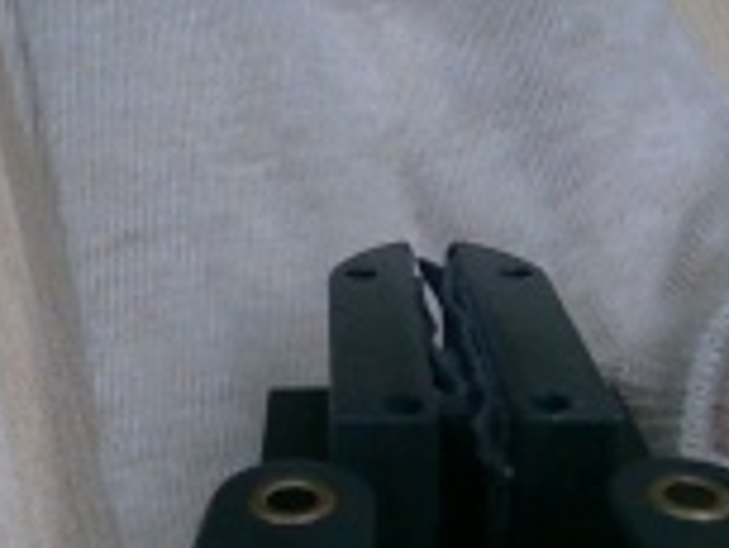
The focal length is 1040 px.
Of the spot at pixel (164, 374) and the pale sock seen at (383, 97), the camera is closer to the spot at pixel (164, 374).
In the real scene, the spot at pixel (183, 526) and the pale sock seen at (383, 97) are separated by 0.054 metres, point to point.
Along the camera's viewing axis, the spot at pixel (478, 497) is 0.075 metres out.
